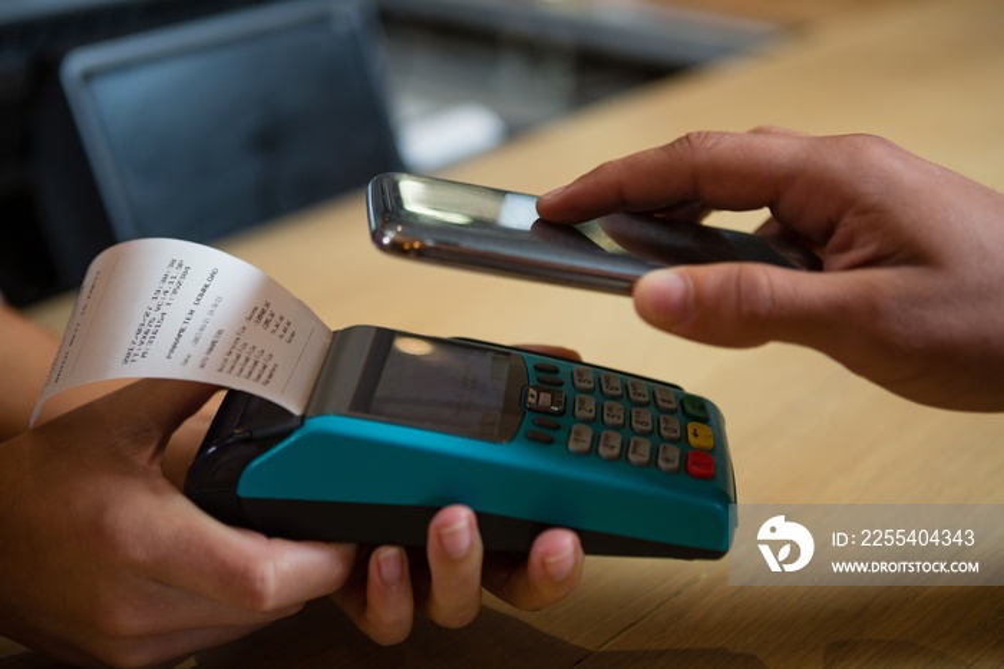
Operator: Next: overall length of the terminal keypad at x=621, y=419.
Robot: Maybe 6.7 cm.
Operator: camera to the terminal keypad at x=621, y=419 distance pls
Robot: Approximately 55.1 cm.
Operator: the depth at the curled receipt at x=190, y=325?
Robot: It's 52.3 cm away.
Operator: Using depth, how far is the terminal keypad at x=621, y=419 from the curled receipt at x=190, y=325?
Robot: Around 14.8 cm.
